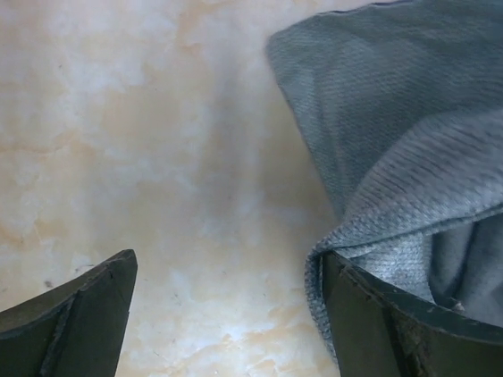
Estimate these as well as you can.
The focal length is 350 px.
Operator: In the photo, does the fabric seen at (395, 88) appear to the left of the hand?
Robot: No
Operator: What's the approach-axis offset to the fabric seen at (395, 88) from the fingertips, in inches? Just the number.
Robot: 4.6
